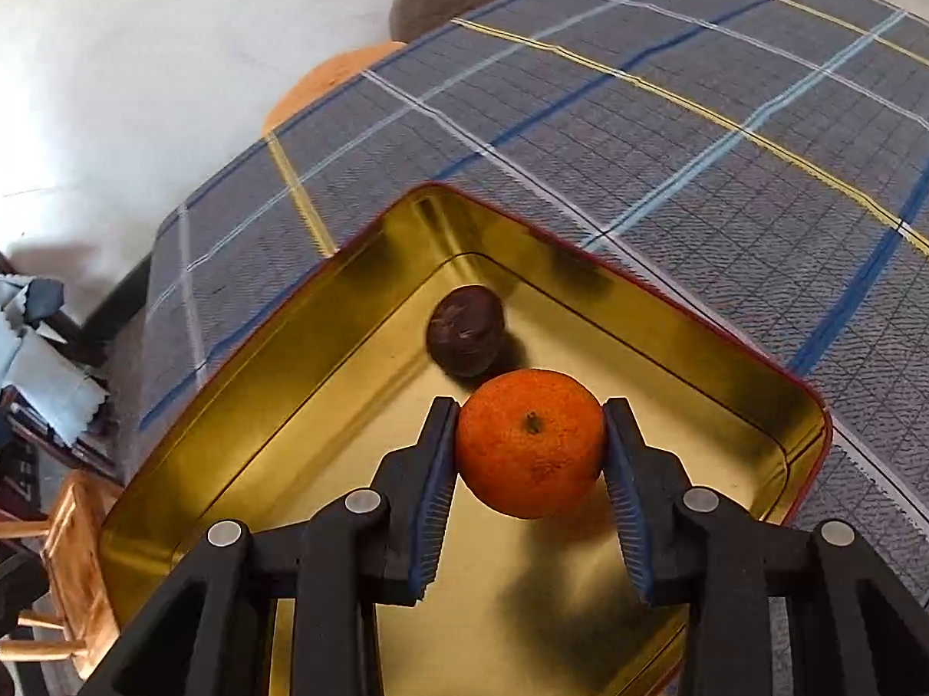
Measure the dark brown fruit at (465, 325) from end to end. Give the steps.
Actual size ~ 3.4 cm
Endpoints: (465, 286), (465, 377)
Size in pixels = 377 - 286 = 91 px
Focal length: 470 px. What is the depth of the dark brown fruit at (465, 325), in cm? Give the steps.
Distance from the camera = focal length * actual size / size in pixels = 470 * 3.4 / 91 = 17.6 cm
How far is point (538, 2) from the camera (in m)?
0.413
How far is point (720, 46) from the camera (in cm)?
29.7
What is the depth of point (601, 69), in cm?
30.5
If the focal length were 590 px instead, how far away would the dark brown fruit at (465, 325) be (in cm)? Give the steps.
Distance from the camera = focal length * actual size / size in pixels = 590 * 3.4 / 91 = 22.0 cm
